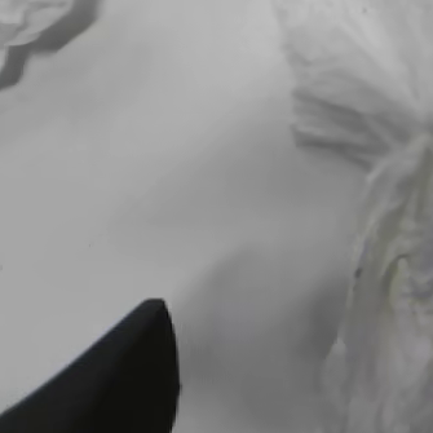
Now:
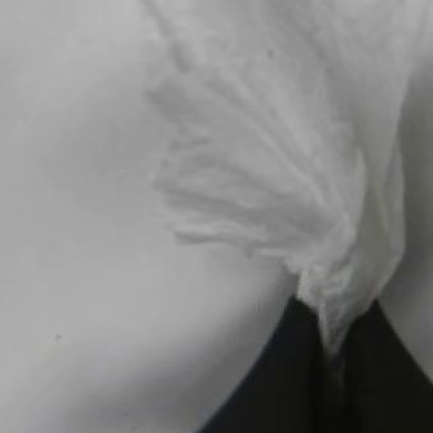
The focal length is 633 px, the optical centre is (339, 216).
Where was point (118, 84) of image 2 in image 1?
[234, 57]
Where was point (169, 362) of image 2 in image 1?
[252, 288]
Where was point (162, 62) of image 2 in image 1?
[271, 41]
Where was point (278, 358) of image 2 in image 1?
on the gripper
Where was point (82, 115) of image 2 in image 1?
[203, 81]
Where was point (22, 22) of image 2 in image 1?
[166, 6]
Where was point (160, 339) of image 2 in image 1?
[246, 268]
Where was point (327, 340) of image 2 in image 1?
on the gripper
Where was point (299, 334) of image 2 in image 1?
on the gripper
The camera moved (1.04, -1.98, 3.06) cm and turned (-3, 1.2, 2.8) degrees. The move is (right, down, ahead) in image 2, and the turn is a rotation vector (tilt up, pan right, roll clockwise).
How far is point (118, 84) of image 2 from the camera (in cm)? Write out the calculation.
In image 1: (234, 57)
Lens distortion: small
Without the rotation = (234, 57) rotated by (3, -1.2, -2.8) degrees = (210, 26)
Parallax in x = 210 - 118 = 92 px
Pixels from centre = 210 - 339 = -129 px
Depth = (focal length × move right - pixels from centre × move ahead) / parallax = (633 × 1.04 - (-129) × 3.06) / 92 = (658.32 - (-394.74)) / 92 = 1053.06 / 92 = 11.4 cm
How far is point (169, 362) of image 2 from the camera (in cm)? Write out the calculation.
In image 1: (252, 288)
Lens distortion: small
Without the rotation = (252, 288) rotated by (3, -1.2, -2.8) degrees = (242, 259)
Parallax in y = 259 - 362 = -103 px
Pixels from centre = 259 - 216 = 43 px
Depth = (focal length × move down - pixels from centre × move ahead) / parallax = (633 × (-1.98) - 43 × 3.06) / (-103) = (-1253.34 - 131.58) / (-103) = -1384.92 / (-103) = 13.4 cm
